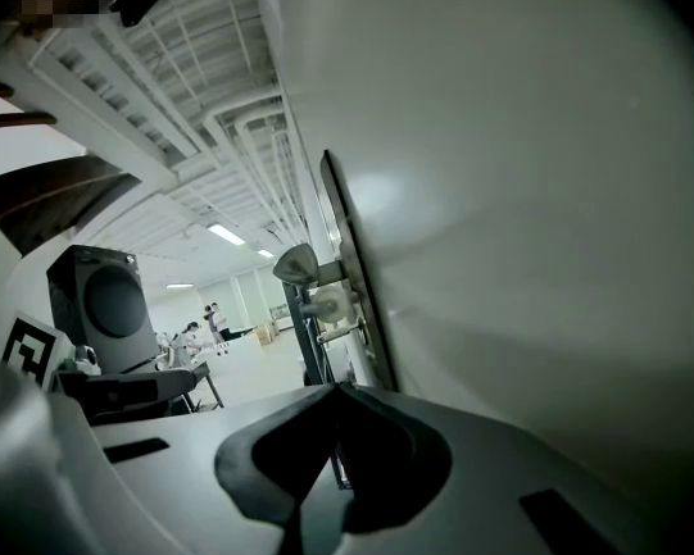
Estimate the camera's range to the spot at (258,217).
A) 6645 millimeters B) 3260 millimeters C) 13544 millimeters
B) 3260 millimeters
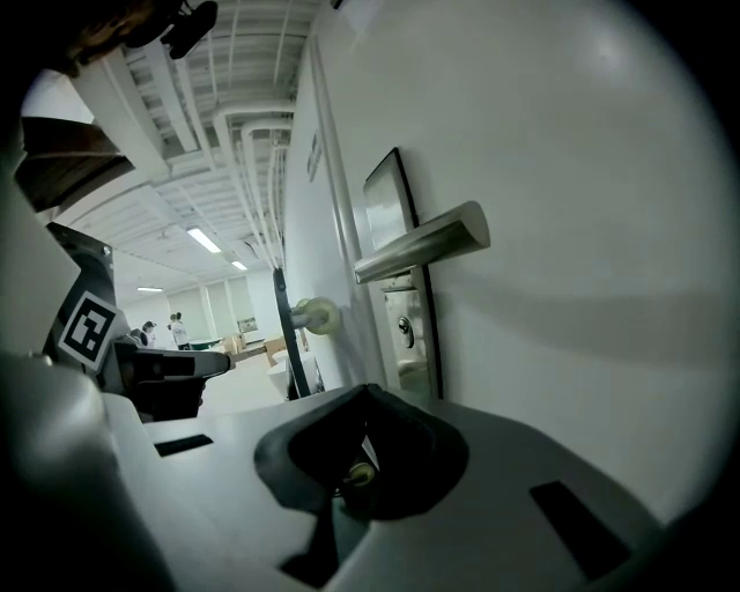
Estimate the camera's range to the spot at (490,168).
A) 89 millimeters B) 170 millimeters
A) 89 millimeters
